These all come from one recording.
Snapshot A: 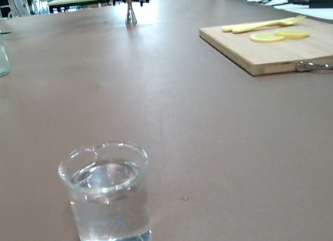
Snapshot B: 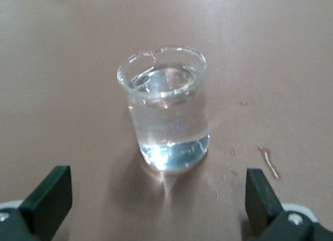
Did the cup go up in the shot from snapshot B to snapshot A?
no
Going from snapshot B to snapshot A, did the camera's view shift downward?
no
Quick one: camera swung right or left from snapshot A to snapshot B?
left
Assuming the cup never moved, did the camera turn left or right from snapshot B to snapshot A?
right
